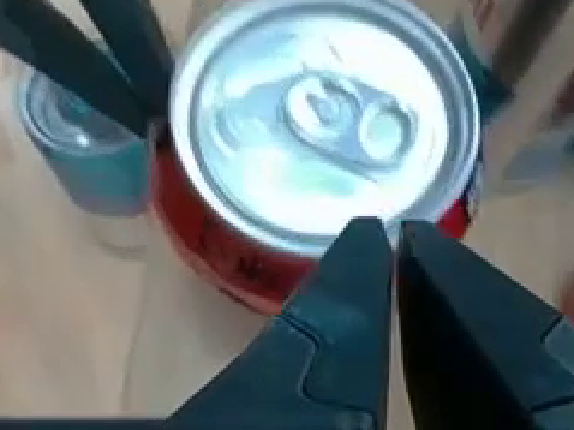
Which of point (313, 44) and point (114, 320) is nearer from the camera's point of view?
point (313, 44)

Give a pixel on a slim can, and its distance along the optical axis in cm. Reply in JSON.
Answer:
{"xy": [82, 142], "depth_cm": 28.2}

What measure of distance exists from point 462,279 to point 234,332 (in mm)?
169

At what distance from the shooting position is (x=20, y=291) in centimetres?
39.7

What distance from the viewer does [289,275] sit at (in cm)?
14.1

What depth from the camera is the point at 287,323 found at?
0.247 ft

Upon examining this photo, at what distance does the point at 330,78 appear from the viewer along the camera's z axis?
5.55 inches

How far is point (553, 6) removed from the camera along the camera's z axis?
0.171 m

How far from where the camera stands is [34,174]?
417 mm

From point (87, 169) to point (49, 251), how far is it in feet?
0.408

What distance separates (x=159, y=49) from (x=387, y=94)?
0.075 m

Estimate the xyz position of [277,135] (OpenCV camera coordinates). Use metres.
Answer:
(-0.002, -0.014, 0.138)

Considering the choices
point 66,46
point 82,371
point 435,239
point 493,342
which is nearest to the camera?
point 493,342

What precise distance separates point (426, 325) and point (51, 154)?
22.8cm

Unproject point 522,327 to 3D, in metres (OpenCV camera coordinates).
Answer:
(0.022, 0.010, 0.073)

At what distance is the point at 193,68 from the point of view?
0.141 m

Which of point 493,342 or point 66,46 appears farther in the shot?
point 66,46

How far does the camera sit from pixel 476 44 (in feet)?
0.667
